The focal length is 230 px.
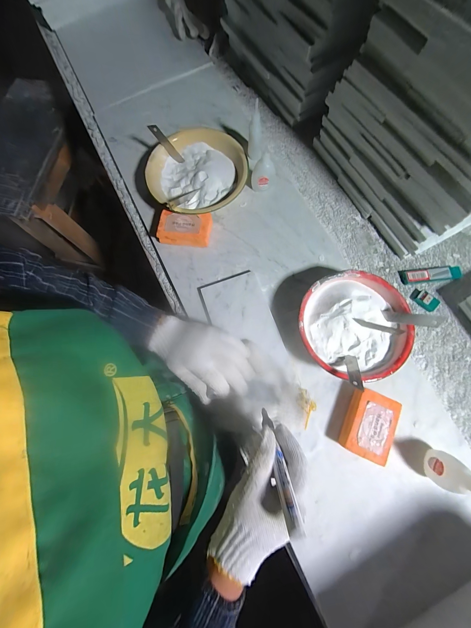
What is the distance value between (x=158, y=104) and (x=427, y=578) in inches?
38.28

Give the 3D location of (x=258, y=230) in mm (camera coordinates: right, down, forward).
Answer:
(44, -159, 448)

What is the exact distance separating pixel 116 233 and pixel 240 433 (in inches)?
52.34

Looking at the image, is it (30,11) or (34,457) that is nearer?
(34,457)

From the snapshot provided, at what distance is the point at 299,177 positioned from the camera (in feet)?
1.60

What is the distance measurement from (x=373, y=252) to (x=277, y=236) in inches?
7.26

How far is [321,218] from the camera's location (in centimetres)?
46.4

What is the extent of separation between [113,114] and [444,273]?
774 millimetres

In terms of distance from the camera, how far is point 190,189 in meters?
0.45

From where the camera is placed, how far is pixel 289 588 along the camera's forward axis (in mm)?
1013

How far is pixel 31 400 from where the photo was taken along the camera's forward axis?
6.13 inches

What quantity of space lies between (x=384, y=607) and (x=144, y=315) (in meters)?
0.52

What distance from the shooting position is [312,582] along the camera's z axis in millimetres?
328

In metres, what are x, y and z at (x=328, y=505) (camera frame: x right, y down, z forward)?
(0.136, 0.281, 0.344)

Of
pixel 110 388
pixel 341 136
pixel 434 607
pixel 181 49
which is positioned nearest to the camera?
pixel 110 388

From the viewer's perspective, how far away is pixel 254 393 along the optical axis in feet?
1.17

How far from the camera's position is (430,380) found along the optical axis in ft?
1.27

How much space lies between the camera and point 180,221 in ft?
1.40

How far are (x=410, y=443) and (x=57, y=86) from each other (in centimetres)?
140.6

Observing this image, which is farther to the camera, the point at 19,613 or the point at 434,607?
the point at 434,607

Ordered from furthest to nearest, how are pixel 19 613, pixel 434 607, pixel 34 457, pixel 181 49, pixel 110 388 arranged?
1. pixel 181 49
2. pixel 434 607
3. pixel 110 388
4. pixel 34 457
5. pixel 19 613

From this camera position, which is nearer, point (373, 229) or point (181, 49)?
point (373, 229)

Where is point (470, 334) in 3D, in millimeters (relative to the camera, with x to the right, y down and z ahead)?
(406, 36, 405)
